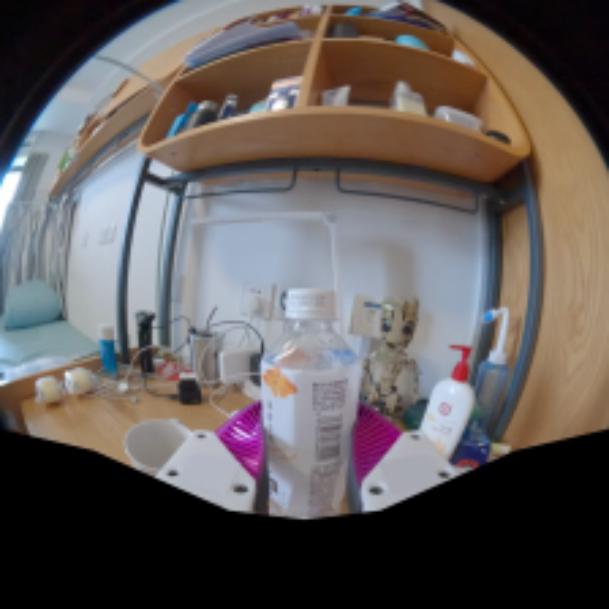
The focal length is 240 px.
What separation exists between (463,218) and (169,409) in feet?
2.48

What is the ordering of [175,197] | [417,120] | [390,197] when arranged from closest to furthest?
[417,120] → [390,197] → [175,197]

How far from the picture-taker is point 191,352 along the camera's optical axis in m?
0.46

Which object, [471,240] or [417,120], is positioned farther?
[471,240]

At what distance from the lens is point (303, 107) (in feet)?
0.85

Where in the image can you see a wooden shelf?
(327,137)

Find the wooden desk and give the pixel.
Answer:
(82, 425)

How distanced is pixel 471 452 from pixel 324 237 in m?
0.53

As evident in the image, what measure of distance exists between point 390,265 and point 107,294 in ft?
3.49

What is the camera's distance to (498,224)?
15.18 inches

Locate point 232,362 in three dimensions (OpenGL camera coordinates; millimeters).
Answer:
(-151, -123, -463)

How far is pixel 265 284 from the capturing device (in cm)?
56.5

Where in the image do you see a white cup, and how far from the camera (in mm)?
(156, 444), 196 mm

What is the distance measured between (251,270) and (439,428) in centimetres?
52.0

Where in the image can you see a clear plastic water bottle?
(311, 403)

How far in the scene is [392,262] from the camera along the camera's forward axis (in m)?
0.50

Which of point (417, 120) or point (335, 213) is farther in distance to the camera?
point (335, 213)

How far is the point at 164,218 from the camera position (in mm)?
619

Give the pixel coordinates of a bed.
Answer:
(33, 341)

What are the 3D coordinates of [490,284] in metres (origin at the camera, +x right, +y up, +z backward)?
(0.415, 0.043, -0.410)

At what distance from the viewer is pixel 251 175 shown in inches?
18.66

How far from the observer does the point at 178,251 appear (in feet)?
2.05
